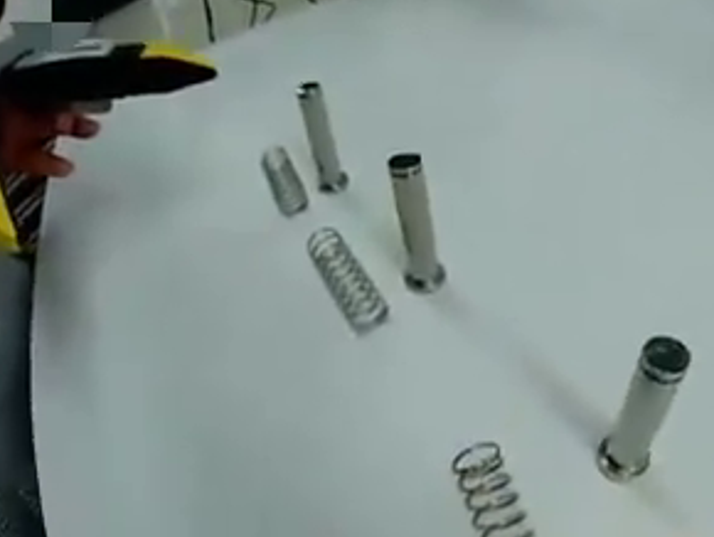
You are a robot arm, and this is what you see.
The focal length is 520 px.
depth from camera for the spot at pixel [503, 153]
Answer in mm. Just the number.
267
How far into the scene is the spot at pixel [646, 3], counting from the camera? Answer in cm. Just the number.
45.6
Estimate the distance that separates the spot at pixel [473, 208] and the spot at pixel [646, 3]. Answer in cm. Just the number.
42.5
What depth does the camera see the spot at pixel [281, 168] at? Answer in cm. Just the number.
28.8
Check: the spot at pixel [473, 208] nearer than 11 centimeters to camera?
no
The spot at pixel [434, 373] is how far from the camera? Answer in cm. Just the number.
17.7
